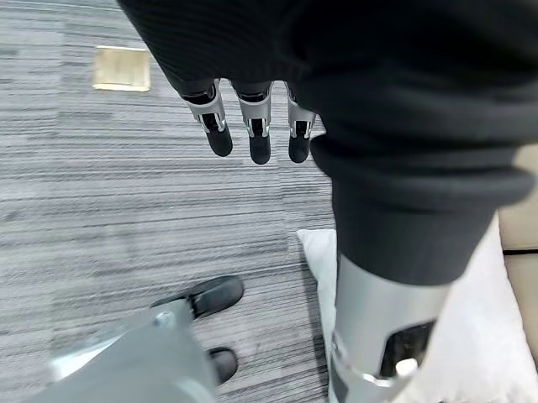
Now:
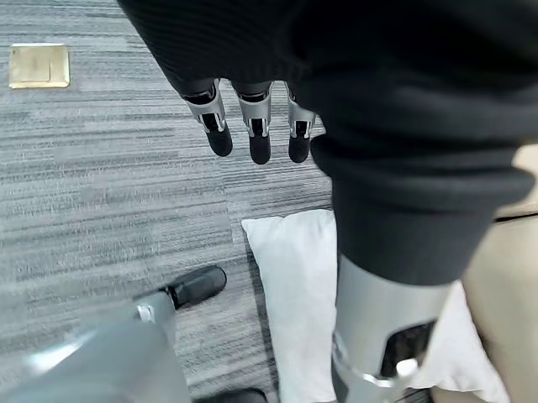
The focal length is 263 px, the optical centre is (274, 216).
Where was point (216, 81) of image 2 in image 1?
on the gripper
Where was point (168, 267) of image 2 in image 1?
[231, 270]
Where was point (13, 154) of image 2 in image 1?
[96, 153]
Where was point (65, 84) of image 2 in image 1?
[145, 89]
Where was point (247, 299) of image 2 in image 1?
[301, 306]
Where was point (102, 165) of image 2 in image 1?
[175, 169]
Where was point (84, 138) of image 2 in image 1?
[161, 142]
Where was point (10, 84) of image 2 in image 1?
[94, 84]
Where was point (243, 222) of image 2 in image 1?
[298, 231]
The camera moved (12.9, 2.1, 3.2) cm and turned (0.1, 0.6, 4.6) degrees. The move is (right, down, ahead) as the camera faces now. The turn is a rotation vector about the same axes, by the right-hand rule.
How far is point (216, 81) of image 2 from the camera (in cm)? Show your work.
In image 1: it moves with the camera, so can't triangulate
Depth by eye ≈ 12.6 cm
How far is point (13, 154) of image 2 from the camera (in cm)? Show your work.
In image 1: (96, 153)
Lens distortion: small
Without the rotation = (96, 153) rotated by (-0.1, -0.6, -4.6) degrees = (88, 168)
Shift in x = 88 − 13 = 75 px
Pixels from centre = 88 − 274 = -186 px
Depth = (focal length × move right − pixels from centre × move ahead) / shift = (263 × 12.9 − (-186) × 3.2) / 75 = (3392.7 − (-595.2)) / 75 = 3987.9 / 75 = 53.2 cm
